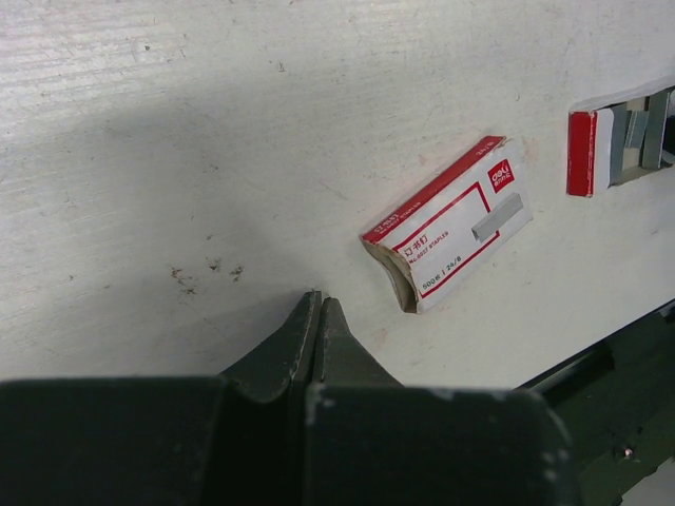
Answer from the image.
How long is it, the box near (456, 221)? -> Approximately 0.065 m.
